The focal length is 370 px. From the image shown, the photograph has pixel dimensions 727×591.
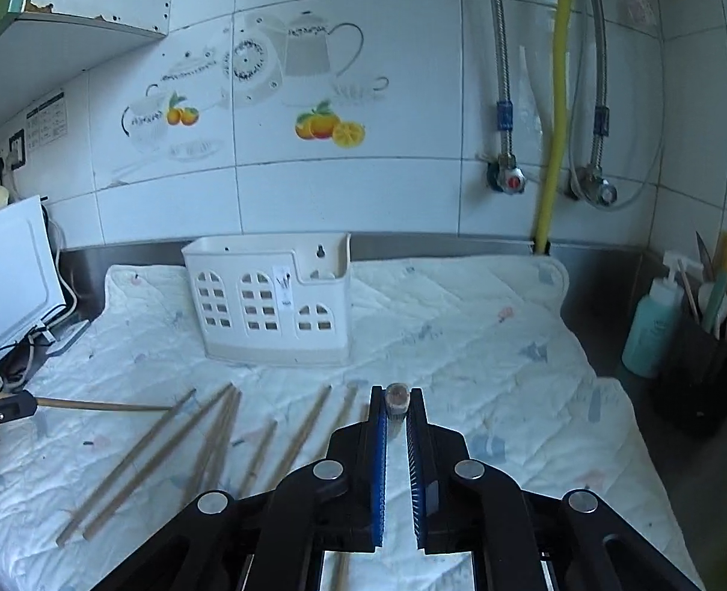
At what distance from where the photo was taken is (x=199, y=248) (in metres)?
0.428

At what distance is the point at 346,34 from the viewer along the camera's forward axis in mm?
421

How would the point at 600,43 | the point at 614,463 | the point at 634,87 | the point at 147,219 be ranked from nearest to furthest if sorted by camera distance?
the point at 614,463 → the point at 600,43 → the point at 634,87 → the point at 147,219

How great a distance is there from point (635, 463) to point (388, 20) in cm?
59.7

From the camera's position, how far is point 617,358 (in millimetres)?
414

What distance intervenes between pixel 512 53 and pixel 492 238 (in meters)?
0.275

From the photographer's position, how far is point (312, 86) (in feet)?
1.504

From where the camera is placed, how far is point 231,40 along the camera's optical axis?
1.425 ft

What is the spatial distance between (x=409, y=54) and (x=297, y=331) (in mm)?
391

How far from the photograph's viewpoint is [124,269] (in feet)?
1.890

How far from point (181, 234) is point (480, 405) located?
1.758ft

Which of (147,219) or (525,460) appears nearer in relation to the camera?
(525,460)

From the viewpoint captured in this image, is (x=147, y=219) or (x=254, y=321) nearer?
(x=254, y=321)

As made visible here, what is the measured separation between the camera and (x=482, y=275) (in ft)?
1.648

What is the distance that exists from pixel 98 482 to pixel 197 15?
637mm

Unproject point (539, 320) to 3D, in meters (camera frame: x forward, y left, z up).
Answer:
(0.498, -0.257, -0.036)

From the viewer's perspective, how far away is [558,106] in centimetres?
38.5

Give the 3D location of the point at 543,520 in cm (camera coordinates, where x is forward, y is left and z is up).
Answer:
(6.2, -3.8, -4.9)

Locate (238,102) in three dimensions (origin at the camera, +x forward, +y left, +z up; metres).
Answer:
(0.477, 0.191, 0.287)

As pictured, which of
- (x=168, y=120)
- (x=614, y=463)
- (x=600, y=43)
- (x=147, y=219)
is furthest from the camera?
(x=147, y=219)

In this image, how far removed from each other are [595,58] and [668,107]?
15.7 centimetres

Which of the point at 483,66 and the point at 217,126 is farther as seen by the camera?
the point at 217,126

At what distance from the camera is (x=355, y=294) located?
0.537 meters
